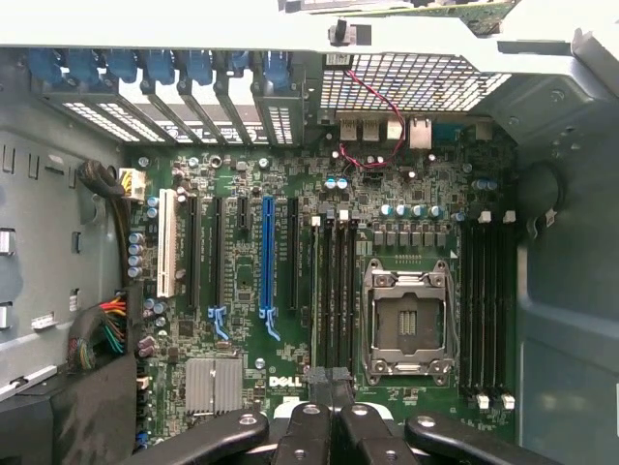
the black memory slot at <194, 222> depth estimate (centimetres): 31
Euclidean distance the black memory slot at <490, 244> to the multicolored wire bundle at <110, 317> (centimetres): 31
